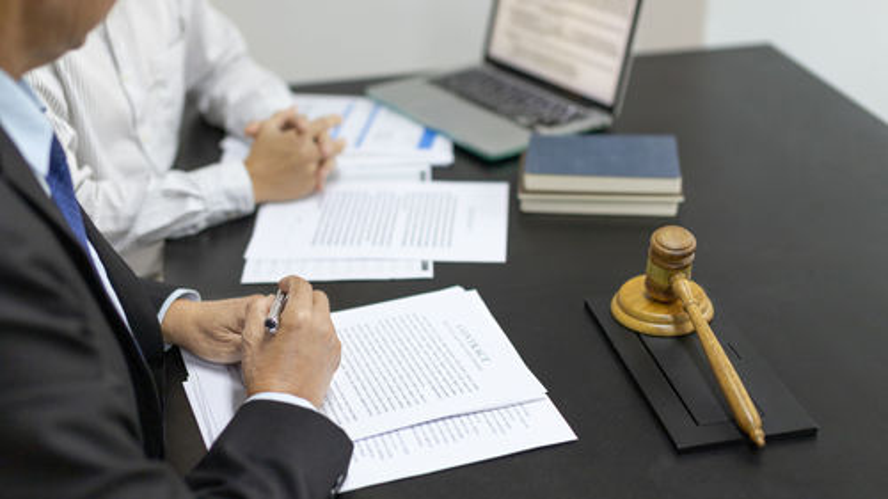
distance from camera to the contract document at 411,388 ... 3.8 ft
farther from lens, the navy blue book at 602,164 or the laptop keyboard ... The laptop keyboard
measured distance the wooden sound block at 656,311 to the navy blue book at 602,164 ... 0.9 ft
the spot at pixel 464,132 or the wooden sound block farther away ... The spot at pixel 464,132
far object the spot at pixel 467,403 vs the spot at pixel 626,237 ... The spot at pixel 626,237
